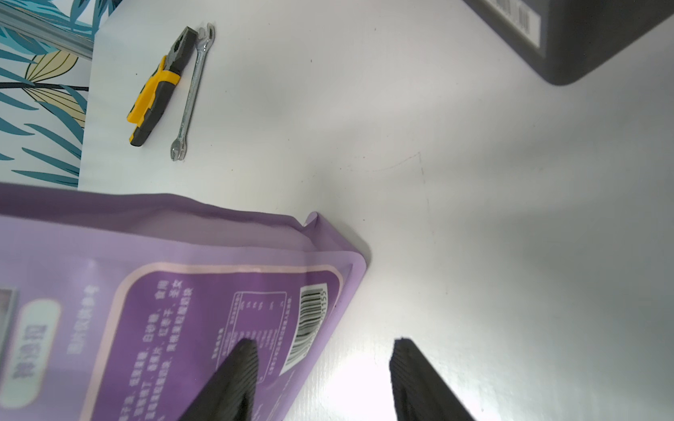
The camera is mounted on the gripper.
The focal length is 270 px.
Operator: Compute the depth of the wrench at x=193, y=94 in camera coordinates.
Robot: 30.0 cm
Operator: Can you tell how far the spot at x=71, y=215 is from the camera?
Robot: 7.9 cm
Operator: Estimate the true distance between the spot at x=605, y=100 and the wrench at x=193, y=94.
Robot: 34.4 cm
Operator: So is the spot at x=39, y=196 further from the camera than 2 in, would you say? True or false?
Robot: true
